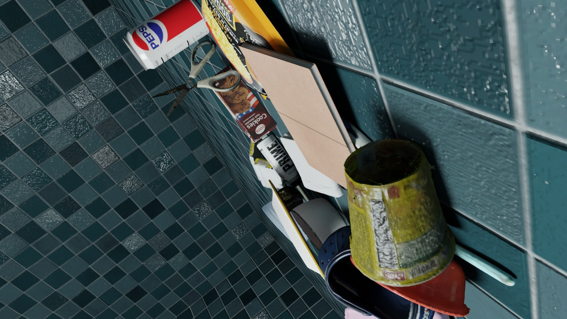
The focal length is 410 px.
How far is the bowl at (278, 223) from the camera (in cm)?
106.5
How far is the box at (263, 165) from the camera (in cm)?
102.0
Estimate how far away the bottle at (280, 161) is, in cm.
82.1
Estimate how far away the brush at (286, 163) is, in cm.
91.1
